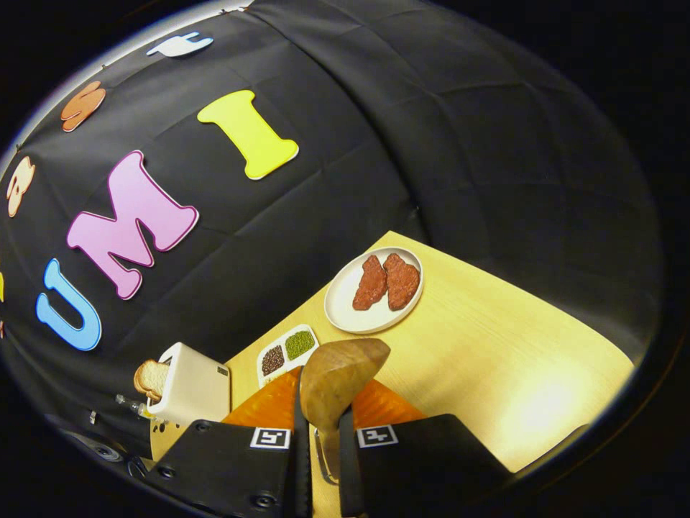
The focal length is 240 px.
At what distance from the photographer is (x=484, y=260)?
31.44 inches

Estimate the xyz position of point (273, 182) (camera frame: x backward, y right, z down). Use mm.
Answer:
(-556, -184, -231)

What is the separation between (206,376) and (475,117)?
3.359 ft

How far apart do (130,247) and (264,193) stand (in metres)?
0.395

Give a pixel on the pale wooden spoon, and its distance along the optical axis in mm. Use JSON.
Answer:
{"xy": [336, 378], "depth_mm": 77}

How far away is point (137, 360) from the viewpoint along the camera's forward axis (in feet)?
1.369

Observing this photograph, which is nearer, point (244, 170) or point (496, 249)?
point (244, 170)

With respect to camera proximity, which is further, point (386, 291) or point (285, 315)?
point (285, 315)

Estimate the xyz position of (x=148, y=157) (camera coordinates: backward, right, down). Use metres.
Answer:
(-0.356, -0.481, -0.301)

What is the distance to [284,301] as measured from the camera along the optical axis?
0.641 meters

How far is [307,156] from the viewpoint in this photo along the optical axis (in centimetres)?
58.8

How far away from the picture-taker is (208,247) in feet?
1.649

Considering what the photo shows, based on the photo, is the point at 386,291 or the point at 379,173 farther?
the point at 379,173

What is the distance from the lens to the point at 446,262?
411mm

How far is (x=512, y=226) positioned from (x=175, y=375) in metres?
1.042

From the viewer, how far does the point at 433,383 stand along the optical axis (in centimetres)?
24.9

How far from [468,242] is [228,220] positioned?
0.818m

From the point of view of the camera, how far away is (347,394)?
0.079m
